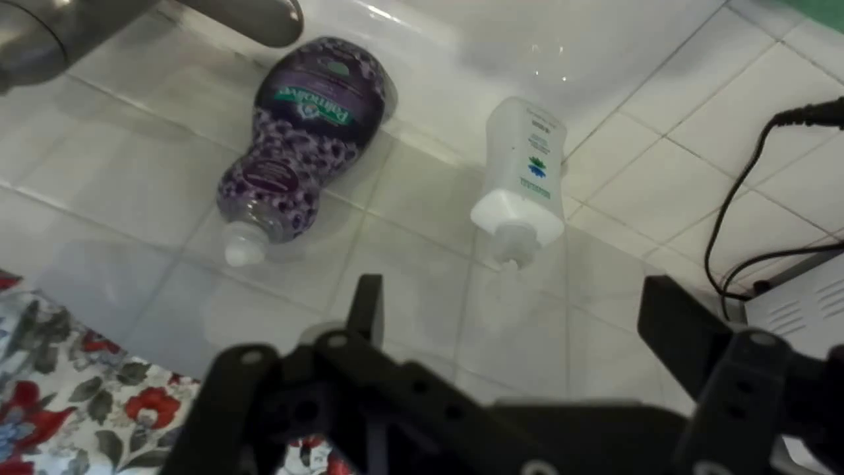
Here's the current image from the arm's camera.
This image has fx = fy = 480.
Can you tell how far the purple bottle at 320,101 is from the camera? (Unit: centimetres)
36.9 cm, roughly.

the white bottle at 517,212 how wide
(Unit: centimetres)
That'd be about 6.2 cm.

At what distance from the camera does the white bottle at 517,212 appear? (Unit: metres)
It's about 0.368 m away.

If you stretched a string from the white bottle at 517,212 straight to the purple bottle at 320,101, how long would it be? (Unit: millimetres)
About 172 mm, straight-line.

